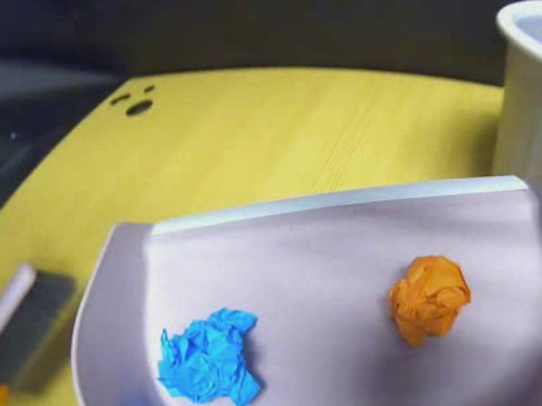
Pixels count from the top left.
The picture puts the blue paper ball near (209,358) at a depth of 160 mm.
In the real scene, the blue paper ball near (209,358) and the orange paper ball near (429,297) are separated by 91 mm, point to point.
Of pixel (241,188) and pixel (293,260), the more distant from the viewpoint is pixel (241,188).
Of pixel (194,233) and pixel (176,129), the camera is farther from pixel (176,129).
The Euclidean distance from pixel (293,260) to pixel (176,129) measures 468 mm.
